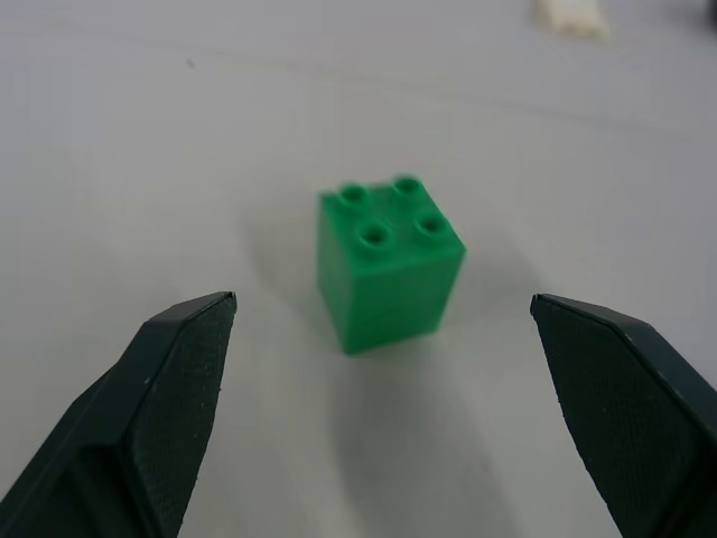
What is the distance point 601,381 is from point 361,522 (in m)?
0.061

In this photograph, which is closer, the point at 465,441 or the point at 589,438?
the point at 589,438

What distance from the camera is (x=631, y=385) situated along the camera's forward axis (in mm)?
68

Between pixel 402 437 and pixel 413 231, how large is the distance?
5.3 cm

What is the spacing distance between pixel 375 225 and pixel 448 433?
5.7 centimetres

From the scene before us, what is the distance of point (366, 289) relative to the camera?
0.109 m

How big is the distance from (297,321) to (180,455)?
0.213 feet

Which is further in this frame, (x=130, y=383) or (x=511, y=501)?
(x=511, y=501)

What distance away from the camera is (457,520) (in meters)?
0.101

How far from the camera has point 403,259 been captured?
0.354 ft

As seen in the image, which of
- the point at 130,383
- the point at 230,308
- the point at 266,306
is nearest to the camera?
the point at 130,383

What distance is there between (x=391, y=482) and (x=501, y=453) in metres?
0.029

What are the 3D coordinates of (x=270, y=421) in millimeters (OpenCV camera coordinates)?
(-22, 38, 110)

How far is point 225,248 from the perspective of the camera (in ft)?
0.485

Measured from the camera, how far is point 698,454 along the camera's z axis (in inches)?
2.24

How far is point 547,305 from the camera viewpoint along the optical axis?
0.096 metres

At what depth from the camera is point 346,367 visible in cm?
12.4

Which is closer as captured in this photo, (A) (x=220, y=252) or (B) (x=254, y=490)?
(B) (x=254, y=490)

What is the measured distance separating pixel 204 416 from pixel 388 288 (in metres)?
0.052

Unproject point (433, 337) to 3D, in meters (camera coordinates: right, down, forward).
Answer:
(0.022, 0.020, 0.132)

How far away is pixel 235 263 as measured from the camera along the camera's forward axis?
0.472ft

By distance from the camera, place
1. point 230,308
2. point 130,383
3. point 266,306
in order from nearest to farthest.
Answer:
point 130,383 → point 230,308 → point 266,306

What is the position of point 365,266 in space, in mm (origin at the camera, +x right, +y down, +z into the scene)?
(2, -1, 106)
